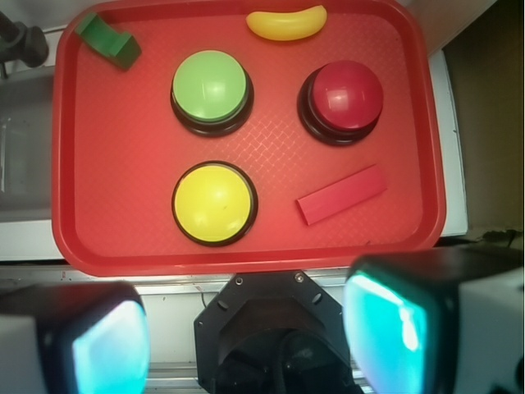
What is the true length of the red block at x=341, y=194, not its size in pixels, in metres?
Around 0.095 m long.
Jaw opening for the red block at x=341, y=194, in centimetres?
Around 2.9 cm, I'd say.
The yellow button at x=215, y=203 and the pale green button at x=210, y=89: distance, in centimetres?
Straight line: 10.8 cm.
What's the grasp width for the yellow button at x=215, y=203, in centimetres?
I'd say 7.1 cm.
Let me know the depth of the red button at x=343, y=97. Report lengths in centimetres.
24.9 cm or so.
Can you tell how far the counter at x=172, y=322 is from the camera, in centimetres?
The counter at x=172, y=322 sits about 27.6 cm away.
